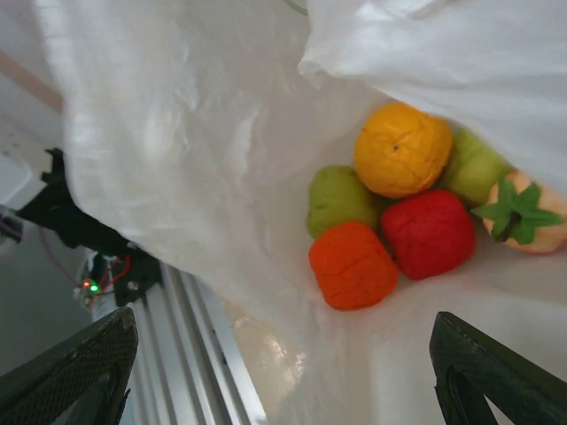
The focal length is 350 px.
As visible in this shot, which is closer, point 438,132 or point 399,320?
point 438,132

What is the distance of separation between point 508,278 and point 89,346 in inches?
10.50

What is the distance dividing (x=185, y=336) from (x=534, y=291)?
12.37 inches

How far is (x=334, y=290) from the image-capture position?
0.820 ft

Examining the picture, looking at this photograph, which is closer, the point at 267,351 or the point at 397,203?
the point at 397,203

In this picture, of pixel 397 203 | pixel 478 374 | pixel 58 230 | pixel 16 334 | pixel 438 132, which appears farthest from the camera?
pixel 16 334

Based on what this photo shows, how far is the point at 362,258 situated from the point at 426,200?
0.197 feet

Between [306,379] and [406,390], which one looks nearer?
[406,390]

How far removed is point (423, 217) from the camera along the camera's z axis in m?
0.237

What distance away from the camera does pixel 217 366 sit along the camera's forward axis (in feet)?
1.087

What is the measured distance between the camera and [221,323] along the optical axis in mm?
352

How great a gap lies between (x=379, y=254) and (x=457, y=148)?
3.57 inches

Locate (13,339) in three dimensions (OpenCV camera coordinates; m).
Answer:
(-0.404, 0.195, 0.522)

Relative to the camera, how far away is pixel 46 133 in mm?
663

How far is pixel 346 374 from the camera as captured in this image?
0.884ft

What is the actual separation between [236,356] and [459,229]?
8.78 inches

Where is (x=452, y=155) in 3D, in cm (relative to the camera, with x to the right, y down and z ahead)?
(11.9, -3.8, 24.2)

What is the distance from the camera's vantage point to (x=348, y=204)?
0.868 ft

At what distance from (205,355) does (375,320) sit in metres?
0.173

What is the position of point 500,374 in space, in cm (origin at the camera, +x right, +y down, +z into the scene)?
(4.3, 3.3, 6.9)

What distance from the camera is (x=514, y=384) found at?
6.5 centimetres

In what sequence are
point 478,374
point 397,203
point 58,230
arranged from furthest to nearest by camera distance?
point 58,230, point 397,203, point 478,374

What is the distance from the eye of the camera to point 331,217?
26.5 cm
